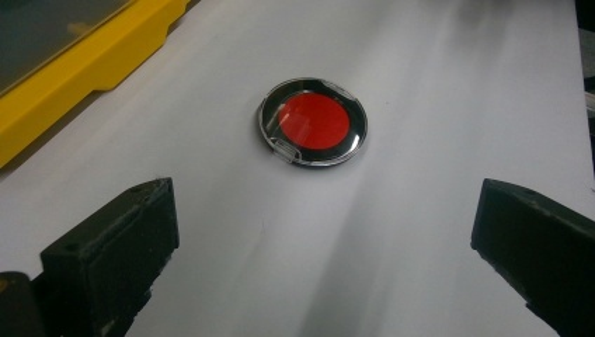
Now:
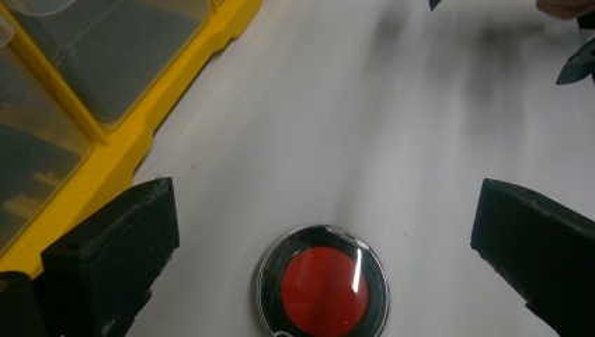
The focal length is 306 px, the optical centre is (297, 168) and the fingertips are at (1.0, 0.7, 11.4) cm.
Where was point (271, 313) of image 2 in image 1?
[270, 130]
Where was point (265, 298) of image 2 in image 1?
[265, 123]
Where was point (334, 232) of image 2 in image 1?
[328, 86]
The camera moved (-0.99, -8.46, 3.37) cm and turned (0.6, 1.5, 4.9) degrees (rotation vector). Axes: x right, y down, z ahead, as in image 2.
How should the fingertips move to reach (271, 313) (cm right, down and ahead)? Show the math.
In image 1: (270, 130)
Lens distortion: small
Corrected for the turn = (270, 130) rotated by (-0.6, -1.5, -4.9) degrees = (259, 136)
Parallax in y = 136 - 313 = -177 px
Pixels from centre = 136 - 168 = -32 px
Depth = (focal length * move down - pixels from centre * move ahead) / parallax = (306 * (-8.46) - (-32) * 3.37) / (-177) = (-2588.76 - (-107.84)) / (-177) = -2480.92 / (-177) = 14.0 cm
Right of the camera = (x - centre x) * depth / focal length = (271 - 297) * 14.0 / 306 = -1.2 cm
Down from the camera = (y - centre y) * depth / focal length = (313 - 168) * 14.0 / 306 = 6.6 cm
From the fingertips = (right, down, depth) - fingertips = (-1.2, 6.6, 14.0) - (1.0, 0.7, 11.4) = (-2.2, 5.9, 2.6) cm
Would the fingertips close on that exact spot? no
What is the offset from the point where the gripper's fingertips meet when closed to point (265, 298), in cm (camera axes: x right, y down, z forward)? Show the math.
In image 1: (265, 123)
Lens distortion: small
Corrected for the turn = (265, 123) rotated by (-0.6, -1.5, -4.9) degrees = (253, 129)
Parallax in y = 129 - 298 = -169 px
Pixels from centre = 129 - 168 = -39 px
Depth = (focal length * move down - pixels from centre * move ahead) / parallax = (306 * (-8.46) - (-39) * 3.37) / (-169) = (-2588.76 - (-131.43)) / (-169) = -2457.33 / (-169) = 14.5 cm
Right of the camera = (x - centre x) * depth / focal length = (265 - 297) * 14.5 / 306 = -1.5 cm
Down from the camera = (y - centre y) * depth / focal length = (298 - 168) * 14.5 / 306 = 6.2 cm
From the fingertips = (right, down, depth) - fingertips = (-1.5, 6.2, 14.5) - (1.0, 0.7, 11.4) = (-2.5, 5.5, 3.1) cm
Would the fingertips close on that exact spot? no
